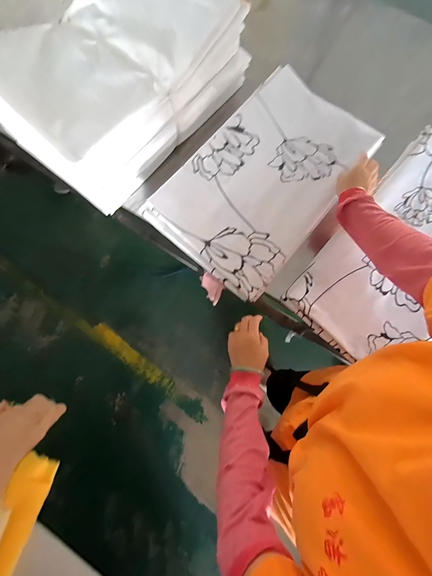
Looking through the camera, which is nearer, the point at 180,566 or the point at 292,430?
the point at 292,430

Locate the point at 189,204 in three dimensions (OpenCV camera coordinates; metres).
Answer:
(-0.062, -0.196, 0.607)

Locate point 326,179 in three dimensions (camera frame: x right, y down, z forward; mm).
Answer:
(265, -259, 620)

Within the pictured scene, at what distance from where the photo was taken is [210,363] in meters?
1.418

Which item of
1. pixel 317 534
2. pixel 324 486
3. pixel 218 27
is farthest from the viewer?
pixel 218 27

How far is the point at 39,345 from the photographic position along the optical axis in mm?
1289

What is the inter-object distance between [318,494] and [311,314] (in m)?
0.388

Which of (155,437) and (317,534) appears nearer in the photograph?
(317,534)

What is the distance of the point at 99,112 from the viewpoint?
1.807 ft

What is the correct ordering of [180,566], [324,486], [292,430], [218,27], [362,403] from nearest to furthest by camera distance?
1. [324,486]
2. [362,403]
3. [292,430]
4. [218,27]
5. [180,566]

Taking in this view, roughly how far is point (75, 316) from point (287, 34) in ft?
5.051

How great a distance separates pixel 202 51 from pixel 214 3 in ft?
0.284

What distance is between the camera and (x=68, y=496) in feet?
3.543

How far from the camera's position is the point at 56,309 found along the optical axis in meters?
1.384

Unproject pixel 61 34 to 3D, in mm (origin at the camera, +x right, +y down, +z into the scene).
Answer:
(-340, -558, 569)

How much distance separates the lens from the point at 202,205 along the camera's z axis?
61.1cm

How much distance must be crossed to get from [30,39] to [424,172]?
0.991 metres

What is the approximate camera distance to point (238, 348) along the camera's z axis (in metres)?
0.525

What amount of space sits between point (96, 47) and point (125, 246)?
981mm

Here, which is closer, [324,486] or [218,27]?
[324,486]

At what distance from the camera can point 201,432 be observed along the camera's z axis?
1232mm

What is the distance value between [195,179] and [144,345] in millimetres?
957

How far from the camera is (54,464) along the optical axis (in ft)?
2.049
